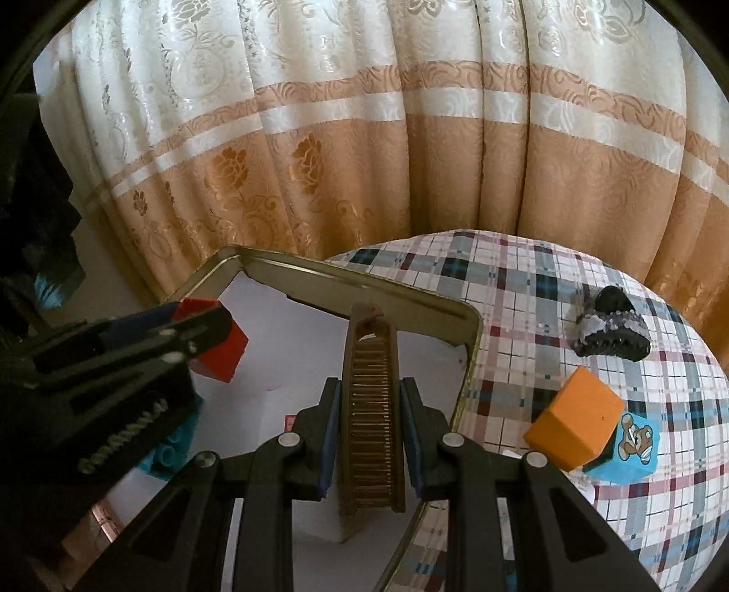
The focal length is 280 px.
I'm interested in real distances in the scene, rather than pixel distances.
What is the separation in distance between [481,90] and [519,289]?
0.659 feet

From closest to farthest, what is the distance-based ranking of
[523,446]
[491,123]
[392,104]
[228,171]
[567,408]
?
[567,408] < [523,446] < [491,123] < [392,104] < [228,171]

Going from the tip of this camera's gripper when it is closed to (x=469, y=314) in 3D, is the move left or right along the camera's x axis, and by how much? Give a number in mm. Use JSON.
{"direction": "right", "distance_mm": 51}

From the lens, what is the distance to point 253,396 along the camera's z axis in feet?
0.519

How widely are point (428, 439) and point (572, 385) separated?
8.8cm

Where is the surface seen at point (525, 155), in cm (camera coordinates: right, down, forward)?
(16.1, -16.2, 22.0)

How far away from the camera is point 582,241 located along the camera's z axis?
0.794 feet

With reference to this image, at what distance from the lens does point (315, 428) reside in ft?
0.279

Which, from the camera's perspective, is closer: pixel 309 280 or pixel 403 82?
pixel 309 280

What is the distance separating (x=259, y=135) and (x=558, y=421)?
527mm

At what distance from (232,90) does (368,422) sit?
1.647 ft

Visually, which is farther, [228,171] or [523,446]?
[228,171]

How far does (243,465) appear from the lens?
0.068m

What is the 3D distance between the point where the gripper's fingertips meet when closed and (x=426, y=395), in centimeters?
3.8

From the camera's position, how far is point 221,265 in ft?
0.647

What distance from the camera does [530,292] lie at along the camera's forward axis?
199mm

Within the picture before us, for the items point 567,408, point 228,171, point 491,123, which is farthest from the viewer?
point 228,171

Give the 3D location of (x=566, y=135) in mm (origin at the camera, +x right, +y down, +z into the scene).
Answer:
(189, -170, 174)

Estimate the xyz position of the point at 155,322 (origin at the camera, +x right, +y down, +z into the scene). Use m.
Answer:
(-0.113, 0.005, 0.117)

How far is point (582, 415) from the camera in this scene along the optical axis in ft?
0.319

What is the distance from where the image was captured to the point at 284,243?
537mm

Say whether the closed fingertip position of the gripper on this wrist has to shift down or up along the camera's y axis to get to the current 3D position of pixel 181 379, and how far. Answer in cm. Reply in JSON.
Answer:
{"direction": "up", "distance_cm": 1.8}

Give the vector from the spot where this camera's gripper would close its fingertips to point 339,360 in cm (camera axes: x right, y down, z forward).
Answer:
(-1.9, -0.7, 4.4)

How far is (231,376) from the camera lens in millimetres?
156

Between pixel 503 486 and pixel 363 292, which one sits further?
pixel 363 292

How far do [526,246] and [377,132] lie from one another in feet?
0.654

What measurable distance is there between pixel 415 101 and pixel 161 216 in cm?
67.7
